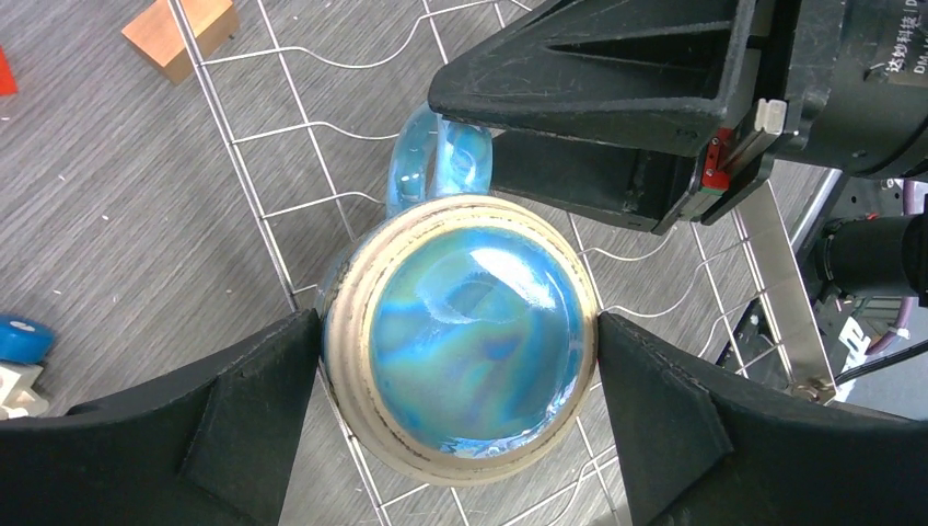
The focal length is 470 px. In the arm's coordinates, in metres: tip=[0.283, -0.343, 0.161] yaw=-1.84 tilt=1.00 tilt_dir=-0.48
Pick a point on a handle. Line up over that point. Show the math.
Handle: pixel (459, 143)
Going straight down, the gripper lands at: (455, 322)
Gap right in the picture ~ -0.002 m
Gap up in the picture ~ 0.056 m
Picture right, in the arm's axes = (cos(yaw), sin(yaw)) = (cos(-1.84), sin(-1.84)) = (-0.266, -0.964)
Picture up, in the arm's axes = (-sin(yaw), cos(yaw)) = (0.964, -0.266)
Move = gap right * picture right + gap up * picture up = -0.002 * (-0.266, -0.964) + 0.056 * (0.964, -0.266) = (0.055, -0.013) m
Goal = tip + move = (0.283, -0.343) + (0.055, -0.013) = (0.338, -0.356) m
Length of the move = sqrt(0.055**2 + (-0.013)**2) = 0.057 m
Lined up to begin with (within 0.02 m)? 0.057 >= 0.02, so no
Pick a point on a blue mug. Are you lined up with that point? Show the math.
Blue mug: pixel (459, 301)
Going straight down, the gripper lands at: (455, 322)
Gap right in the picture ~ -0.006 m
Gap up in the picture ~ 0.007 m
Picture right, in the arm's axes = (cos(yaw), sin(yaw)) = (cos(-1.84), sin(-1.84)) = (-0.266, -0.964)
Picture up, in the arm's axes = (-sin(yaw), cos(yaw)) = (0.964, -0.266)
Move = gap right * picture right + gap up * picture up = -0.006 * (-0.266, -0.964) + 0.007 * (0.964, -0.266) = (0.008, 0.004) m
Goal = tip + move = (0.283, -0.343) + (0.008, 0.004) = (0.291, -0.339) m
Length of the move = sqrt(0.008**2 + 0.004**2) = 0.009 m
Lined up (within 0.02 m)? 0.009 < 0.02, so yes
